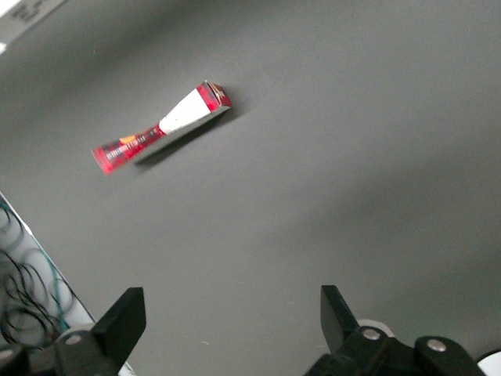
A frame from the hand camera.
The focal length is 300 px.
The long dark-red cookie box located at (163,128) lies ahead of the gripper tips, along the gripper axis, by 30 cm.
In the plane at right angles to the fingers, the tool must move to align with the long dark-red cookie box located at (163,128) by 12 cm left and 10 cm up.
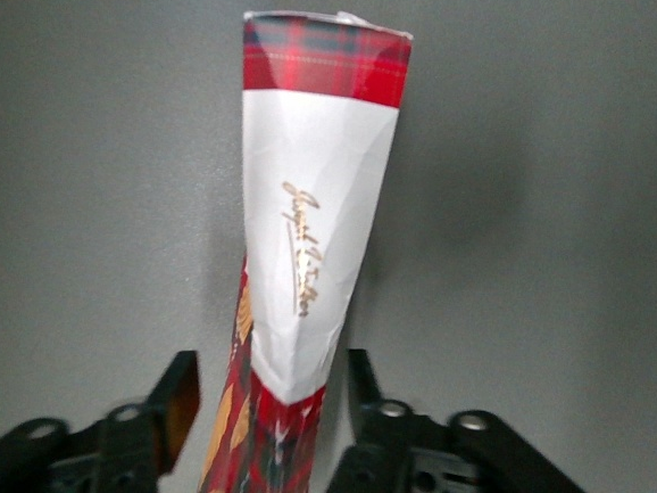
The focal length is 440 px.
In the plane at right angles to the fingers, the tool must move to align with the carton located at (314,254) by 2 cm right and 5 cm up.
